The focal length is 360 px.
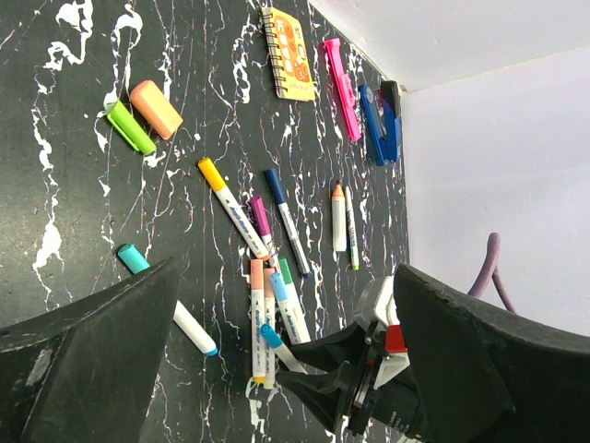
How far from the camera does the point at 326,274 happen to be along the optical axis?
19.58 inches

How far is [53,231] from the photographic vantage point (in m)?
0.224

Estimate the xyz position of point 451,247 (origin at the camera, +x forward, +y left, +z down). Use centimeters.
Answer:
(78.8, -35.6, 5.2)

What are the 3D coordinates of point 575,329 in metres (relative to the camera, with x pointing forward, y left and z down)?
(0.656, -0.528, 0.193)

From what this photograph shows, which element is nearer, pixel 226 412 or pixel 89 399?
pixel 89 399

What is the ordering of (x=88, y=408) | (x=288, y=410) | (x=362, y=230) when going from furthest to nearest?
(x=362, y=230) > (x=288, y=410) > (x=88, y=408)

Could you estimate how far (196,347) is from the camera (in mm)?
307

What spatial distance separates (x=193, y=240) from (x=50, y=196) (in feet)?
0.380

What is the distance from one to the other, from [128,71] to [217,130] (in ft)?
0.310

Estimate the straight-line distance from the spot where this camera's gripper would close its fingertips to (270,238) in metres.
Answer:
0.236

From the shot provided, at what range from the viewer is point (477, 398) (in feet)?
0.269

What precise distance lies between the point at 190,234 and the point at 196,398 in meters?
0.138

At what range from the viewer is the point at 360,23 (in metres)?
0.612

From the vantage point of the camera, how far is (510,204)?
0.733 m

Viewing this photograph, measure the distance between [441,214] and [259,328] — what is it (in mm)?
592

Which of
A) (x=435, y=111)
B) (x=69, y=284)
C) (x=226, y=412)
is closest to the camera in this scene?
(x=69, y=284)

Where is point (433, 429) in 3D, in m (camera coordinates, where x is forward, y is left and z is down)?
(0.107, -0.044, 0.061)

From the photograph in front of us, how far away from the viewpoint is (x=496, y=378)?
7.4cm

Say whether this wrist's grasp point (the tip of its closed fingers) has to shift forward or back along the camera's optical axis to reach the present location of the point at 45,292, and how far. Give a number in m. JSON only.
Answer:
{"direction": "forward", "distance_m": 0.068}

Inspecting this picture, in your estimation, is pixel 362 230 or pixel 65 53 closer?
pixel 65 53

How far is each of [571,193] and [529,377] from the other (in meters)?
0.794

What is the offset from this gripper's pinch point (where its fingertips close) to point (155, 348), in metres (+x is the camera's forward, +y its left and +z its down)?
(-0.024, 0.044, 0.024)

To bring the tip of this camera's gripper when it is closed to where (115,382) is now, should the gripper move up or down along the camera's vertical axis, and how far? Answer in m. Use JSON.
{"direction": "down", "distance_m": 0.024}

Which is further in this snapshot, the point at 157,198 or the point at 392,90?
the point at 392,90

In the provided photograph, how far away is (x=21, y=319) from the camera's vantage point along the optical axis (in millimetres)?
207

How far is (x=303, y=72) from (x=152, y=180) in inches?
10.92

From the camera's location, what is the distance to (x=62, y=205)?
9.03 inches
